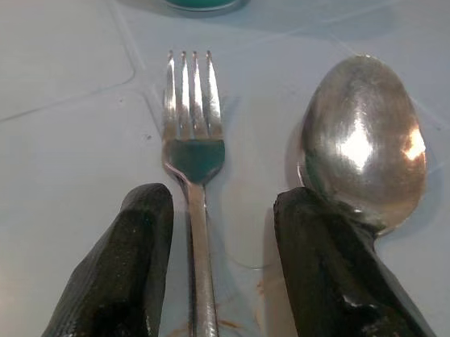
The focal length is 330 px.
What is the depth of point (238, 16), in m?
0.18
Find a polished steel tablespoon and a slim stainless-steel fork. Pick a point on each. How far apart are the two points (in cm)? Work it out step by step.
Polished steel tablespoon: at (360, 139), depth ~ 10.3 cm
Slim stainless-steel fork: at (192, 131), depth ~ 12.6 cm
Difference across the image ~ 5.4 cm
Depth difference = 12.6 - 10.3 = 2.3 cm
Distance = sqrt(difference across the image**2 + depth difference**2) = sqrt(5.4**2 + 2.3**2) = 5.9 cm
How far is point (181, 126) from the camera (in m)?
0.13
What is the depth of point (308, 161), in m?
0.11
